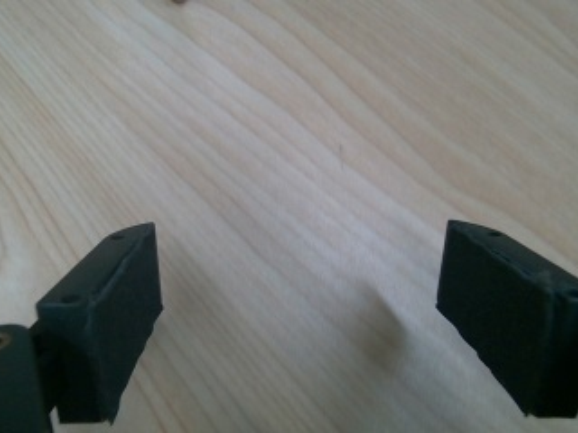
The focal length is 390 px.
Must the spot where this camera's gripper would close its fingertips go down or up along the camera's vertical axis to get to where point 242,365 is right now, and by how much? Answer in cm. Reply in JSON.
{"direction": "down", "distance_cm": 3.3}

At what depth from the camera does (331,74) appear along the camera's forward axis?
15.2 cm

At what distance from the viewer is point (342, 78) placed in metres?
0.152

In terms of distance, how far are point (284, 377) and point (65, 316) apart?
6.3 centimetres

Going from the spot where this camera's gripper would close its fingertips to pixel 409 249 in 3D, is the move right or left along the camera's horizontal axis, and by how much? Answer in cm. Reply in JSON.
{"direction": "right", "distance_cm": 3.5}

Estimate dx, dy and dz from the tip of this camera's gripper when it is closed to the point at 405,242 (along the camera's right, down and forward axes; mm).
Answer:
(35, 2, 15)

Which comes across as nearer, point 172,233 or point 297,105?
point 172,233

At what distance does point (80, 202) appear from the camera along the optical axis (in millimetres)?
114

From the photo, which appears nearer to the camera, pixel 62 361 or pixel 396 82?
pixel 62 361

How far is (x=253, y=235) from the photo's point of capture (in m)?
0.119

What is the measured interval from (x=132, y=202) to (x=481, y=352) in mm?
98

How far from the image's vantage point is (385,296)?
119mm

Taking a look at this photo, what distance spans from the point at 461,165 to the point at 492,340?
0.266 feet

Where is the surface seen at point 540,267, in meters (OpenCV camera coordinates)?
(0.045, 0.009, 0.073)

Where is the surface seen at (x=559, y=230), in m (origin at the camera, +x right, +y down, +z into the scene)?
(0.093, 0.005, 0.140)

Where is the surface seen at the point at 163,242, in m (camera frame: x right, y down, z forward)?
(-0.037, 0.008, 0.114)

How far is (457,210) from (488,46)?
0.087 meters

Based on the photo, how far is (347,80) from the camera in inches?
6.00

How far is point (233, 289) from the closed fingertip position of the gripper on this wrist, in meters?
0.023

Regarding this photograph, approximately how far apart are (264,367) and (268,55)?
0.112 meters

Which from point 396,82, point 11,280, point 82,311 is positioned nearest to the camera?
point 82,311

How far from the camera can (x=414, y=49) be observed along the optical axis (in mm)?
166

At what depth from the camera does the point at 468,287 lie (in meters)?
0.086

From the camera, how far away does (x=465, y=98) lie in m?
0.159

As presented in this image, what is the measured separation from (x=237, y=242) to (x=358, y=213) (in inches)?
1.59

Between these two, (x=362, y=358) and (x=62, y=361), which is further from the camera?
(x=362, y=358)

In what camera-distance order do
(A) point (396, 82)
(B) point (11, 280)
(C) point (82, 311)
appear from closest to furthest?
(C) point (82, 311)
(B) point (11, 280)
(A) point (396, 82)
